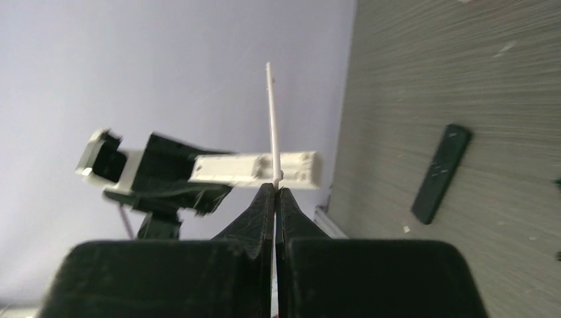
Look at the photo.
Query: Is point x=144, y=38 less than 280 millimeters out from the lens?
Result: no
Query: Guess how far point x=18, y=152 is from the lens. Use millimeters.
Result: 672 millimeters
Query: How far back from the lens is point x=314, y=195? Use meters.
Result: 0.876 meters
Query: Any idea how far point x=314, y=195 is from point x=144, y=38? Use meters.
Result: 0.618 meters
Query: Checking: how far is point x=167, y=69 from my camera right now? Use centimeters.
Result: 70.6 centimeters
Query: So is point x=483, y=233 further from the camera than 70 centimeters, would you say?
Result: no
